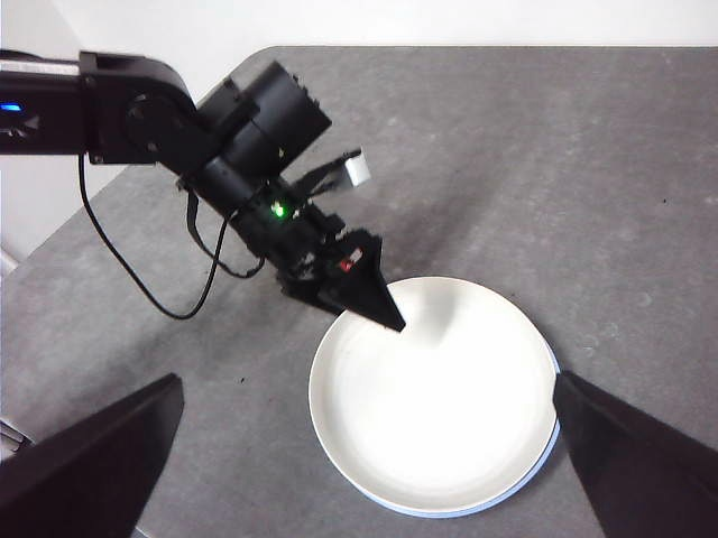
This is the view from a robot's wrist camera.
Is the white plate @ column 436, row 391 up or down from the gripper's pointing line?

down

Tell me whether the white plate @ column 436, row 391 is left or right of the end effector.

right

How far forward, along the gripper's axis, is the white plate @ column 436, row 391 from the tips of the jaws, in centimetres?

26 centimetres

